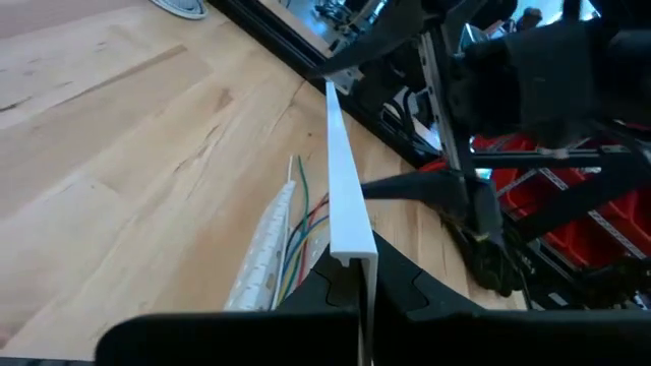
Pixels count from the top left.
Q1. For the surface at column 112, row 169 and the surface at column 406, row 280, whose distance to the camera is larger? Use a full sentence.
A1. Of the surface at column 112, row 169 and the surface at column 406, row 280, the more remote from the camera is the surface at column 112, row 169.

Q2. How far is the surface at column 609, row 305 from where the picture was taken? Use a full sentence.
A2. The distance from the camera to the surface at column 609, row 305 is 623 mm.

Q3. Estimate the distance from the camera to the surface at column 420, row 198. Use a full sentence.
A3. The surface at column 420, row 198 lies at roughly 223 mm from the camera.

